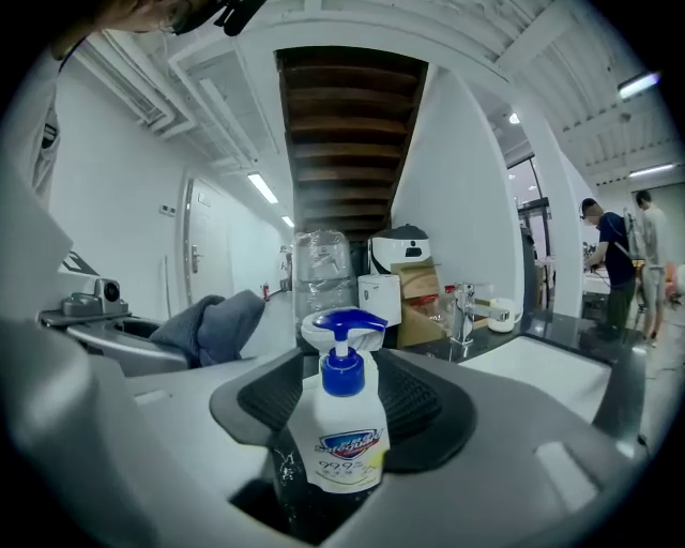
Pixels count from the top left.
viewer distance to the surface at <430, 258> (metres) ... 1.15
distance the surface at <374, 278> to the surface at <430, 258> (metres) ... 0.50
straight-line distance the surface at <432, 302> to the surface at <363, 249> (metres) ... 1.00
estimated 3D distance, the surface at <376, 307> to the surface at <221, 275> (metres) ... 2.26
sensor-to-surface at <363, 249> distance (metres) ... 1.85
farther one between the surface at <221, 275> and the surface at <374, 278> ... surface at <221, 275>
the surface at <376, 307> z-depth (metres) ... 1.01
